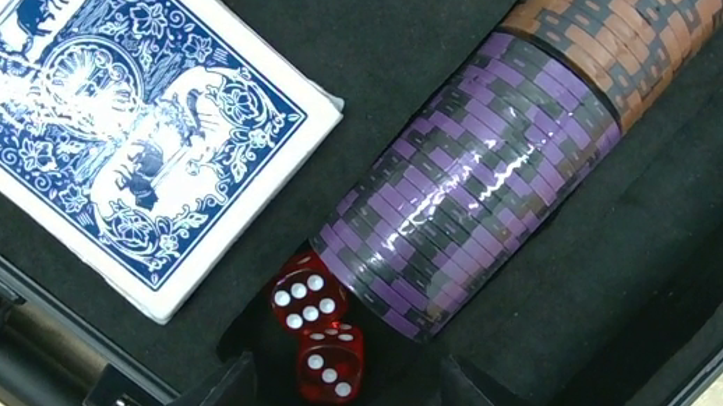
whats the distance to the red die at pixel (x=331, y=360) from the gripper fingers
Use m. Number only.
0.014

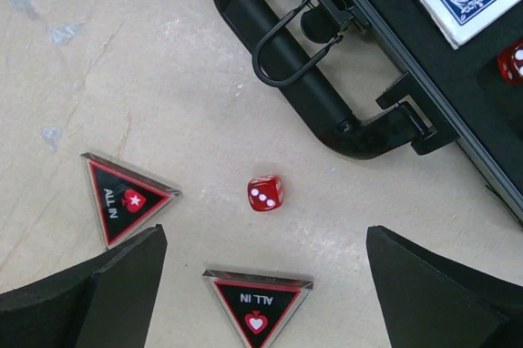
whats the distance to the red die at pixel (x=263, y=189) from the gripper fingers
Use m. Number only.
0.082

